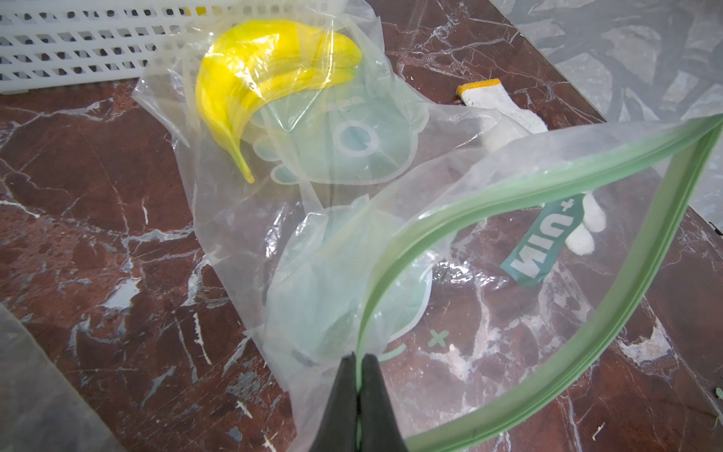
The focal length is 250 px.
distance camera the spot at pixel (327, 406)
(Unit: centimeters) 7.1
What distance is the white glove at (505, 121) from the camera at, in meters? 0.286
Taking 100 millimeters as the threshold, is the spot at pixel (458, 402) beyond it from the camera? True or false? true
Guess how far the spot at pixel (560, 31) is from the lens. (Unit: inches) 17.0
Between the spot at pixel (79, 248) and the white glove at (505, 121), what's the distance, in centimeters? 38.8
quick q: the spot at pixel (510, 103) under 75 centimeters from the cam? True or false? true
